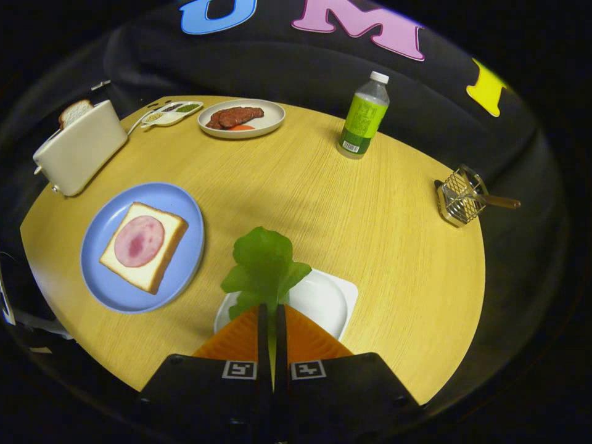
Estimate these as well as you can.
The white tray at (328,299) lies at roughly 0.212m from the camera.
Between the spot at (180,351) and the spot at (223,362), the one that comes first in depth is the spot at (223,362).
For the spot at (145,189) versus the spot at (295,95), closer to the camera is the spot at (145,189).
Between the white tray at (328,299) and the spot at (312,84), the distance is 0.599m.
Seen from the camera, the spot at (180,143) lies at a depth of 0.353m.
